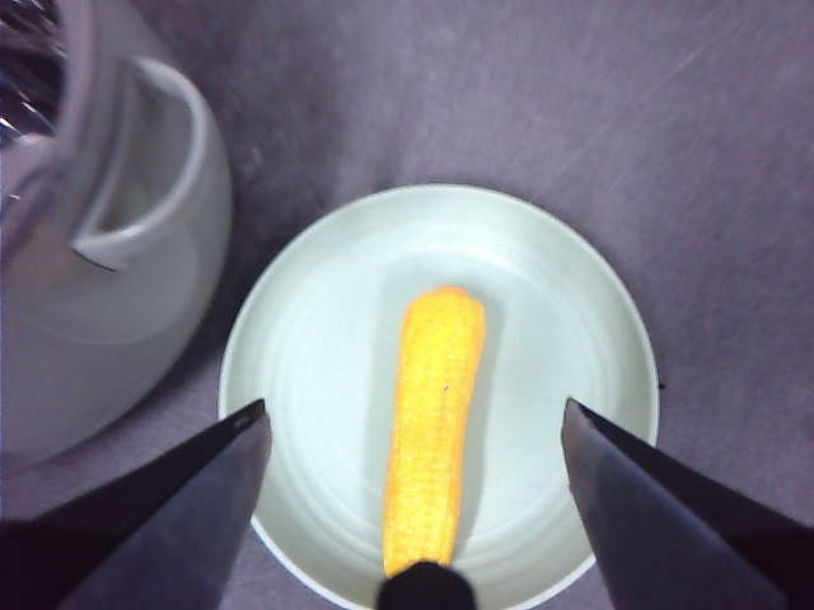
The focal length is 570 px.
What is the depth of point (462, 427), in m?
0.253
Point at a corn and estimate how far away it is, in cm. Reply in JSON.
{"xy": [445, 324], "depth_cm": 25.7}
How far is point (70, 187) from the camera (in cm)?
18.4
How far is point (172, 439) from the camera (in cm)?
29.6
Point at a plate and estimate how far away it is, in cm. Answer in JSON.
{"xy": [312, 348], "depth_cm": 29.5}
